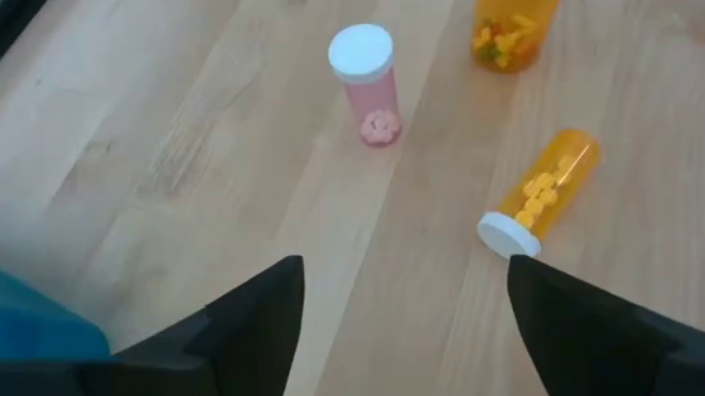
**Question:** Could you check which is nearer to the camera, the orange bottle at <539, 201> or the spot at <276, 372>? Answer in JSON.
**Answer:** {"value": "spot at <276, 372>"}

**Question:** What is the direct line distance between the orange bottle at <539, 201> and the small pink bottle at <368, 85> (millimeters)? Answer in JSON.
**Answer:** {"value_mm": 88}

**Question:** Depth of the small pink bottle at <368, 85> from the viewer (millimeters)? Answer in JSON.
**Answer:** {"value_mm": 167}

**Question:** Which would the camera see as farther away: the spot at <434, 324> or the spot at <636, 343>? Answer in JSON.
**Answer:** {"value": "spot at <434, 324>"}

**Question:** Which one's nearer, the spot at <418, 24> or the spot at <133, 329>? Answer in JSON.
**Answer:** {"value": "spot at <133, 329>"}

**Question:** Which one is deeper in the image, the spot at <269, 144> or the spot at <664, 174>? Answer in JSON.
**Answer:** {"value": "spot at <269, 144>"}

**Question:** how far the spot at <434, 324> from the spot at <664, 174>
Answer in millimeters. Answer in JSON.
**Answer:** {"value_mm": 127}

